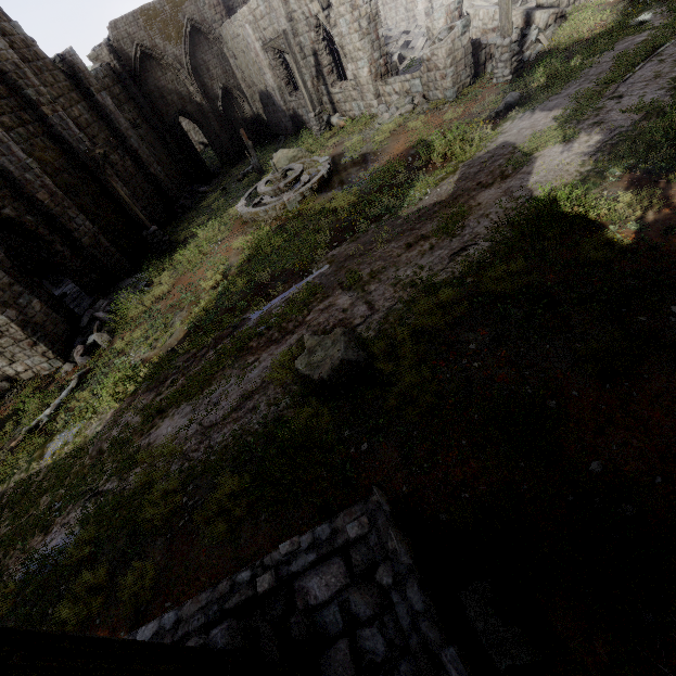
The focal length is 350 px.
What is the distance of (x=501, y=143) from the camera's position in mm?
9556

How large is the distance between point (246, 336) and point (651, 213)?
325 inches

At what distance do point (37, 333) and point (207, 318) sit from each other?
246 inches

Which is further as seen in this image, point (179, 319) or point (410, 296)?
point (179, 319)

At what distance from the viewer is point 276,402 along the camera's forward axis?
21.4 feet

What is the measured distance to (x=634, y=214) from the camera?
617cm

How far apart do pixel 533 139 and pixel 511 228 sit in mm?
3527

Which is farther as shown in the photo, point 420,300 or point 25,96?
point 25,96

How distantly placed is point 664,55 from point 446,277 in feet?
31.0

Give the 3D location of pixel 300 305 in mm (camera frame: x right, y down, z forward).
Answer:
(-925, -795, 8442)

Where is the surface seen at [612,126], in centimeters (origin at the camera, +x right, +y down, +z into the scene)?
(630, -486, 799)

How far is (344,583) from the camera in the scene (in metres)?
3.53

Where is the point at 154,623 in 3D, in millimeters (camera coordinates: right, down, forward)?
(-2084, 3239, 3932)

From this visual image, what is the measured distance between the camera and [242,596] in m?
3.77

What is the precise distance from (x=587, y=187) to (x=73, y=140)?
20.2 m

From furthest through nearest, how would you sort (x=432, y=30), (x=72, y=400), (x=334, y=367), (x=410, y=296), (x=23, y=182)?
(x=432, y=30) > (x=23, y=182) > (x=72, y=400) > (x=410, y=296) > (x=334, y=367)

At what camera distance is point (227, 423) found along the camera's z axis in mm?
6734

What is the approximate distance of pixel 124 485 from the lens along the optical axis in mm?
6774

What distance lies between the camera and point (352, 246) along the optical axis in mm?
9268

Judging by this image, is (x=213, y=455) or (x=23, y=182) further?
(x=23, y=182)

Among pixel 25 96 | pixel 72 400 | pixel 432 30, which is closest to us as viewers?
pixel 72 400

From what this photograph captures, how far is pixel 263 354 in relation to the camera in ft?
25.5

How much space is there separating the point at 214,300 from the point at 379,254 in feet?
17.2
